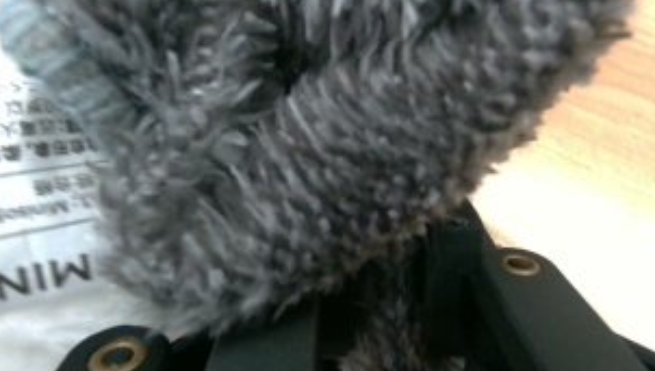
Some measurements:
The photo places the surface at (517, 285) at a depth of seven centimetres.
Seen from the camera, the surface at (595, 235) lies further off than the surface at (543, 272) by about eight centimetres.
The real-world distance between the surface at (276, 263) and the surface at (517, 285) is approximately four centimetres.
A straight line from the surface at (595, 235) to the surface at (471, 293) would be ten centimetres long.
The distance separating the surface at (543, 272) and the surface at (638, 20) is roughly fourteen centimetres.
